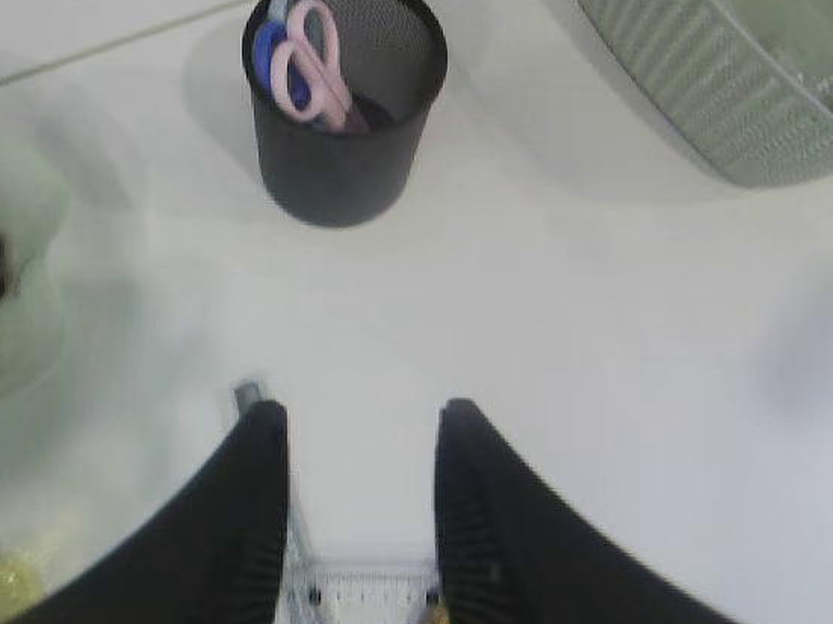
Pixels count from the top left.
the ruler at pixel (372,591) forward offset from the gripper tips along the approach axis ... 15.3cm
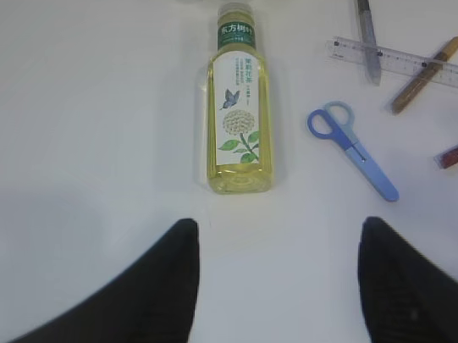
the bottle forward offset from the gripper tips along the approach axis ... 26.4cm
